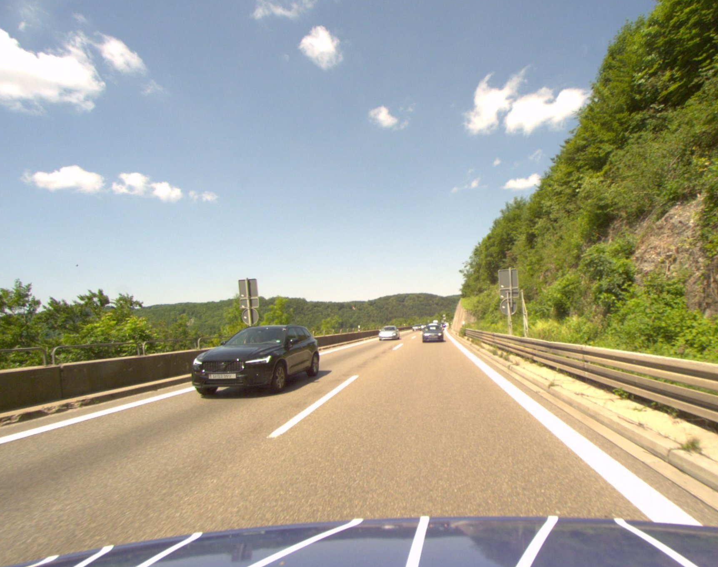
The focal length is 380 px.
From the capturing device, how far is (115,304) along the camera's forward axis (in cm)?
1826

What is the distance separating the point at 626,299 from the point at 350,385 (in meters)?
8.92

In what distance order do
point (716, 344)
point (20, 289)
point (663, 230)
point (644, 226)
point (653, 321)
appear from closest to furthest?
point (716, 344), point (653, 321), point (663, 230), point (644, 226), point (20, 289)

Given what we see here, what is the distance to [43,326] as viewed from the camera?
16696 mm

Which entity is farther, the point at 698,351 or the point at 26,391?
the point at 26,391

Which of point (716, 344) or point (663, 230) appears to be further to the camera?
point (663, 230)

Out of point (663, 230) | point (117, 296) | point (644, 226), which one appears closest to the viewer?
point (663, 230)

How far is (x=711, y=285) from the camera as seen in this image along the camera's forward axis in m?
8.48

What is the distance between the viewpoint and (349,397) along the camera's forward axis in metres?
8.62

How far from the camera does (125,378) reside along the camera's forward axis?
418 inches

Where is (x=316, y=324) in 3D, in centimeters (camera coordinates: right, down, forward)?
(-533, 588, 5443)

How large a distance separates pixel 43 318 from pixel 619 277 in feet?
69.0

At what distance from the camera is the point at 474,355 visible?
17.0 m

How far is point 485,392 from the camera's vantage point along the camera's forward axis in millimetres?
8067

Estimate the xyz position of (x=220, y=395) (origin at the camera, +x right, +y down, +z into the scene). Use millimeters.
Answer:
(-3343, 2855, 10014)

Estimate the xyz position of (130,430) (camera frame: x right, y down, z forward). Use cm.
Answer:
(-378, 254, 703)

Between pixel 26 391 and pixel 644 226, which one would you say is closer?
pixel 26 391

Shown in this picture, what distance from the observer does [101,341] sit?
15543mm

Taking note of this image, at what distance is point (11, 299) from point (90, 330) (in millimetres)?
4348

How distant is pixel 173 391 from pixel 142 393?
3.12ft

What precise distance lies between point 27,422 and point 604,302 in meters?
14.2

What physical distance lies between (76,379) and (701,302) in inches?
601

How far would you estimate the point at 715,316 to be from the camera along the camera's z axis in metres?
8.30
